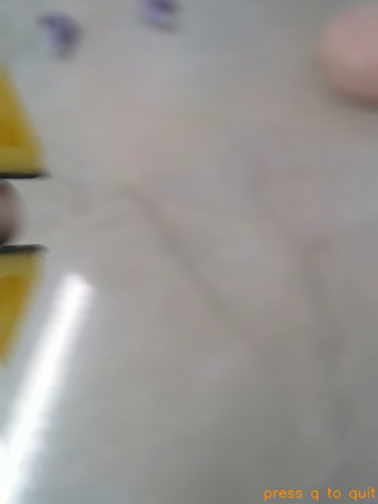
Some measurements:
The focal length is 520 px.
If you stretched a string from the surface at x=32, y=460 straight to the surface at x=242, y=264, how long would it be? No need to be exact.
7 cm.
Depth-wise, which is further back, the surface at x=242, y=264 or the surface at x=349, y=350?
The surface at x=242, y=264.
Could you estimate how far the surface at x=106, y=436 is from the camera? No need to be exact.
13 cm.
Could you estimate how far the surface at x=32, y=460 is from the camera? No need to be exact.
13 cm.
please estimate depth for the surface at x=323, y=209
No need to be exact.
16 cm.
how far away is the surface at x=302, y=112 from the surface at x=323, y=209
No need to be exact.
5 cm.
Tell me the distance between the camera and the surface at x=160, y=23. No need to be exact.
26 cm.
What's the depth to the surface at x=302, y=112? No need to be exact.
19 cm.
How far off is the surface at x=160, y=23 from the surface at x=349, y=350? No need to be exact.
20 cm.
